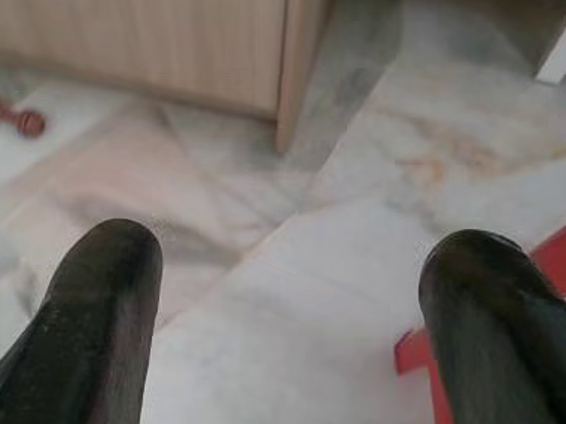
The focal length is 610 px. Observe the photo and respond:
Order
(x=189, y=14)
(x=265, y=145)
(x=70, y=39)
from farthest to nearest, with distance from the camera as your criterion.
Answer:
(x=265, y=145), (x=70, y=39), (x=189, y=14)

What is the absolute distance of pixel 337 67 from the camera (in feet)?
3.281

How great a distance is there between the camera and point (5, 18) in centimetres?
80.1

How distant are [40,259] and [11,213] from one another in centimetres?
8.9

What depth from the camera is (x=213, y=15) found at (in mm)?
711

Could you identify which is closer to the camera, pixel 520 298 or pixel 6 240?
pixel 520 298

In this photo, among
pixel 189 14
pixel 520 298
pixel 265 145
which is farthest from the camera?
pixel 265 145

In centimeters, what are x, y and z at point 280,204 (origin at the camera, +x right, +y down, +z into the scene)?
(-0.4, -1.0, 86.2)

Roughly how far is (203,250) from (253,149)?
183mm

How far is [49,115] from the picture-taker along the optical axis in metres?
0.916

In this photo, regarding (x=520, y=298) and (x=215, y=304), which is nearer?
(x=520, y=298)

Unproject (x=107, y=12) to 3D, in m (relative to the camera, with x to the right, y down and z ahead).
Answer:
(-0.216, -0.245, 0.747)

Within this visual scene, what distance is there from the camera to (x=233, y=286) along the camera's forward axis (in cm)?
79.3

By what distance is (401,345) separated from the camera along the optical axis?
29.42 inches

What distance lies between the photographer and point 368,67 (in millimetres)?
1004

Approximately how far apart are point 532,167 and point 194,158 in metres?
0.501

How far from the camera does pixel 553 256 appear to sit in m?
0.453

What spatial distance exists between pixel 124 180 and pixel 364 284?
0.368m

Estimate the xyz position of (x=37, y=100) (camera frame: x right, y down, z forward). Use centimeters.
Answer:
(-38.0, -17.3, 93.0)

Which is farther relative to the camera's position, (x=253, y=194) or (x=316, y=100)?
(x=316, y=100)

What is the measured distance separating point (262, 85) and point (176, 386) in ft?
1.295

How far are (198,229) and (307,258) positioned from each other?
0.154m

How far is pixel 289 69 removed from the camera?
0.754 m
